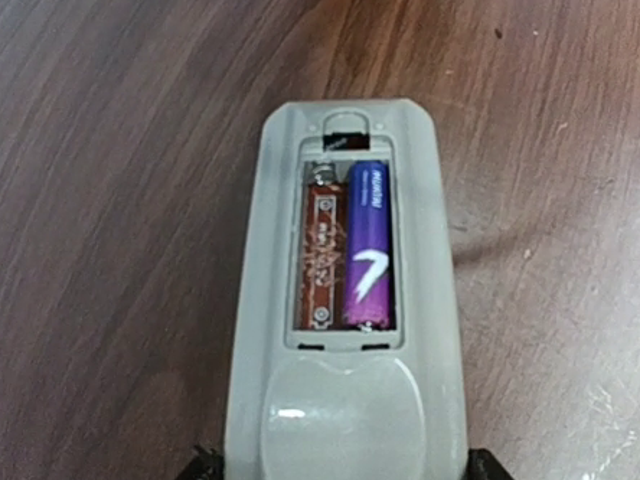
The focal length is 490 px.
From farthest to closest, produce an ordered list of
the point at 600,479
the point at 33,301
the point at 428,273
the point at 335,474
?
the point at 33,301
the point at 600,479
the point at 428,273
the point at 335,474

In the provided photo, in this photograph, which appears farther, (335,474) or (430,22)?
(430,22)

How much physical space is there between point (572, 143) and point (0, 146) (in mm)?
272

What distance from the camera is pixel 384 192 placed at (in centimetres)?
11.3

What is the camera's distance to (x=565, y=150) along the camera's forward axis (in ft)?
0.50

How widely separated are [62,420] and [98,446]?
2.2 centimetres

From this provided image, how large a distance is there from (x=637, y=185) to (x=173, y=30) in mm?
207

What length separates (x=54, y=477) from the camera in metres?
0.17

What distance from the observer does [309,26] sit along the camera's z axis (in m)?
0.19

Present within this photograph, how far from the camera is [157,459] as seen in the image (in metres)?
0.16

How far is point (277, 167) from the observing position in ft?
0.39

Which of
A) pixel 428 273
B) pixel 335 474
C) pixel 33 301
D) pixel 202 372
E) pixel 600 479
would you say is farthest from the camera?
pixel 33 301

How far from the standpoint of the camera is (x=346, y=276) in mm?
103

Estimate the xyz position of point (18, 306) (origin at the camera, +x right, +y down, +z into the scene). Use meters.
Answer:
(-0.140, 0.031, 0.194)

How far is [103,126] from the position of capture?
20.3 cm

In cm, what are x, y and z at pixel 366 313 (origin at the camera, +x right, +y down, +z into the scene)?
(0.9, 1.5, 9.8)

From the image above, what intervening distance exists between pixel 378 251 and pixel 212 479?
59 mm

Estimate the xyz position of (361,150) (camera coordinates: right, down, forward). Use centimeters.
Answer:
(1.0, -2.3, 12.1)

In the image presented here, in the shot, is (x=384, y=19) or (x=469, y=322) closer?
(x=469, y=322)

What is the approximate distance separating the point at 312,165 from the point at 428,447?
7.1 centimetres

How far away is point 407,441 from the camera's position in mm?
81

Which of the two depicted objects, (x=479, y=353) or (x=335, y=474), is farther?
(x=479, y=353)

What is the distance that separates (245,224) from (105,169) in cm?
7.5
